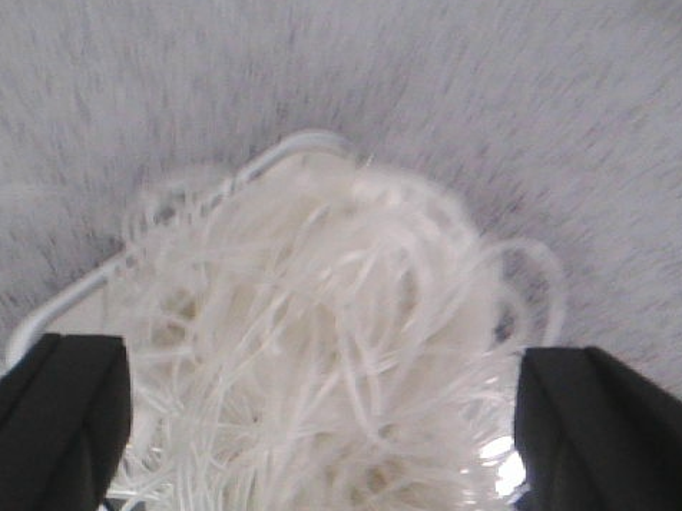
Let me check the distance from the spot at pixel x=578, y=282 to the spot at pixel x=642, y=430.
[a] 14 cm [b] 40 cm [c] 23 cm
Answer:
c
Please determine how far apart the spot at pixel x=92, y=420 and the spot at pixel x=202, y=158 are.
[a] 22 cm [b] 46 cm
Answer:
a
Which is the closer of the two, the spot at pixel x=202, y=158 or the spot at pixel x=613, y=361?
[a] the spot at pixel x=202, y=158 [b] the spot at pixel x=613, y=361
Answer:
b
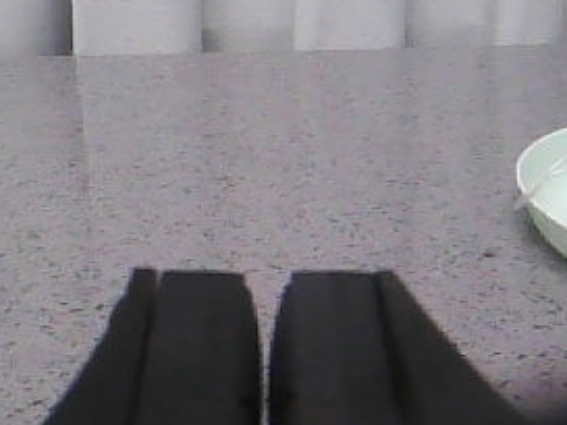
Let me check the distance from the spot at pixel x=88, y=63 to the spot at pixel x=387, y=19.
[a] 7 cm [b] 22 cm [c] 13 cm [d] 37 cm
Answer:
b
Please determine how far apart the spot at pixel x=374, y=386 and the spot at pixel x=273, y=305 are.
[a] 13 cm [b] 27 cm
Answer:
b
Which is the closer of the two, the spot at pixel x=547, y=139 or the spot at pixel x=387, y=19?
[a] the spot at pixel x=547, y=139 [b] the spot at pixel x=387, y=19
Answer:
a
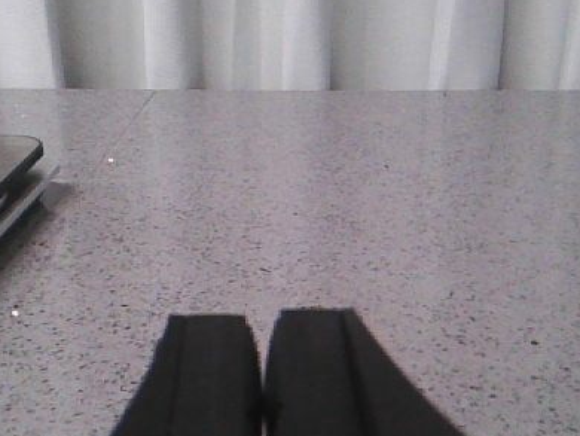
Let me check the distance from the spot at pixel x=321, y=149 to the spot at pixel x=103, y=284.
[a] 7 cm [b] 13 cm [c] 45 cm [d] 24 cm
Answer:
d
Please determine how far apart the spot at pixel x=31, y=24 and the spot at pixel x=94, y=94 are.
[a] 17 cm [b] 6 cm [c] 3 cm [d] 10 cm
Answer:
d
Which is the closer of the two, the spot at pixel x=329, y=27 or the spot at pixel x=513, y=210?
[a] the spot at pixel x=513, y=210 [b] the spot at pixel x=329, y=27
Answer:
a
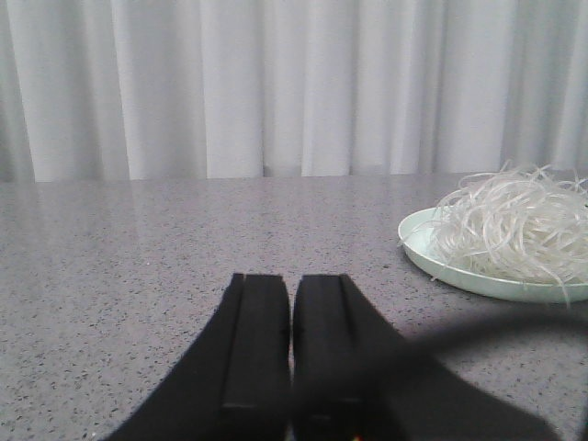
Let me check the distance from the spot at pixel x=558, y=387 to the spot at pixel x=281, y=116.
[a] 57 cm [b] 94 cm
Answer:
a
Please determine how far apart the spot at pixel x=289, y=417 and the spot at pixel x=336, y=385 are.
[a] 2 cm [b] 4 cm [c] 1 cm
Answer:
c
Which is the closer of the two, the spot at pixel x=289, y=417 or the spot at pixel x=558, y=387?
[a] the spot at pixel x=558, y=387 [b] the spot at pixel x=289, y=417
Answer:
b
